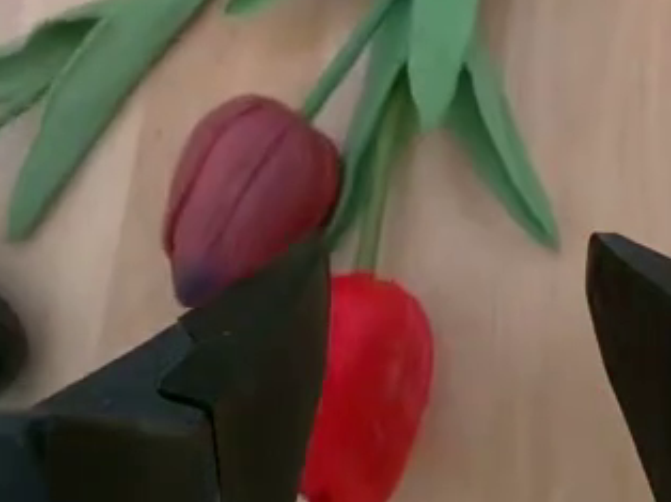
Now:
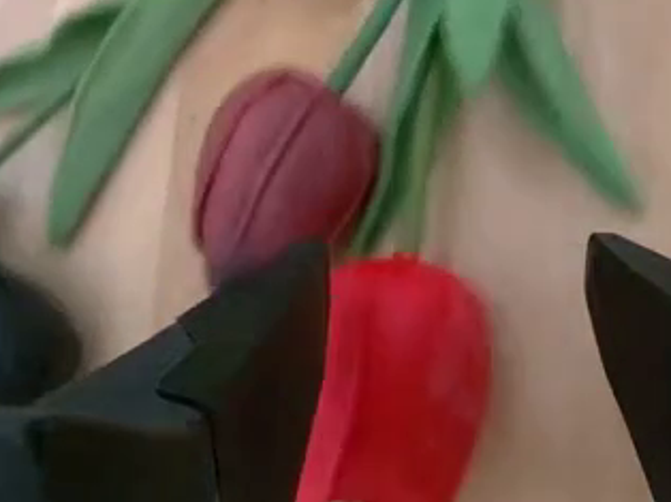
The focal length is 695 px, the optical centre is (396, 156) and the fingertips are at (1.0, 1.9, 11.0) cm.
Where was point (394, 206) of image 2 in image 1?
[348, 226]
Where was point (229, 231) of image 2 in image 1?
[200, 239]
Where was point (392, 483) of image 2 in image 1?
[346, 478]
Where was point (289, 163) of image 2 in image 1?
[263, 179]
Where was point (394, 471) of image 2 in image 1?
[348, 466]
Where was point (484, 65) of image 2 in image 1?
[441, 107]
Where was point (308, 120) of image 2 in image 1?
[282, 142]
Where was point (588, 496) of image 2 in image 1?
[501, 492]
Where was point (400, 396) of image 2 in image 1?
[353, 398]
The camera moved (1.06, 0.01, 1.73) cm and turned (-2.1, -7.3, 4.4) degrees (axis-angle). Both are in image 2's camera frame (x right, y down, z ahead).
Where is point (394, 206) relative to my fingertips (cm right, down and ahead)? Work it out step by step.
In image 1: (348, 226)
Lens distortion: small
With the camera's turn undone = (348, 226) rotated by (2.1, 7.3, -4.4) degrees = (441, 200)
Parallax in x = 441 - 394 = 47 px
Pixels from centre = 441 - 396 = 45 px
Depth = (focal length * move right - pixels from centre * move ahead) / parallax = (695 * 1.06 - 45 * 1.73) / 47 = (736.7 - 77.85) / 47 = 658.85 / 47 = 14.0 cm
Right of the camera = (x - centre x) * depth / focal length = (394 - 396) * 14.0 / 695 = 0.0 cm
Down from the camera = (y - centre y) * depth / focal length = (206 - 156) * 14.0 / 695 = 1.0 cm
Offset = (right, down, depth) - fingertips = (0.0, 1.0, 14.0) - (1.0, 1.9, 11.0) = (-1.0, -0.9, 3.0) cm
If I closed now, would that point be between the fingertips? no
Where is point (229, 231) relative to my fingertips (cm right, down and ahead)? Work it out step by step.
In image 1: (200, 239)
Lens distortion: small
With the camera's turn undone = (200, 239) rotated by (2.1, 7.3, -4.4) degrees = (299, 222)
Parallax in x = 299 - 229 = 70 px
Pixels from centre = 299 - 396 = -97 px
Depth = (focal length * move right - pixels from centre * move ahead) / parallax = (695 * 1.06 - (-97) * 1.73) / 70 = (736.7 - (-167.81)) / 70 = 904.51 / 70 = 12.9 cm
Right of the camera = (x - centre x) * depth / focal length = (229 - 396) * 12.9 / 695 = -3.1 cm
Down from the camera = (y - centre y) * depth / focal length = (231 - 156) * 12.9 / 695 = 1.4 cm
Offset = (right, down, depth) - fingertips = (-3.1, 1.4, 12.9) - (1.0, 1.9, 11.0) = (-4.1, -0.5, 1.9) cm
If I closed now, would that point be between the fingertips? no
